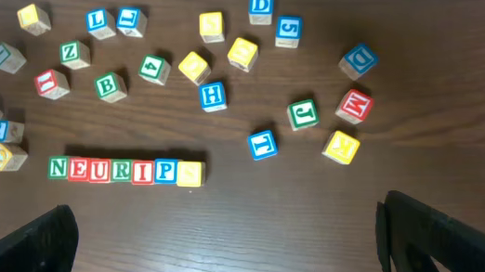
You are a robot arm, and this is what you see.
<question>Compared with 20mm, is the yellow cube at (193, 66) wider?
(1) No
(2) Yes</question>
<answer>2</answer>
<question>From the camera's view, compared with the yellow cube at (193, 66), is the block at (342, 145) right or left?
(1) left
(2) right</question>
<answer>2</answer>
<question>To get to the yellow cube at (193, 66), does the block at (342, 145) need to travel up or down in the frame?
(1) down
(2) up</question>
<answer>2</answer>
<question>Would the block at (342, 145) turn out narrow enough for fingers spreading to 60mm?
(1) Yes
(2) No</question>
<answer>1</answer>
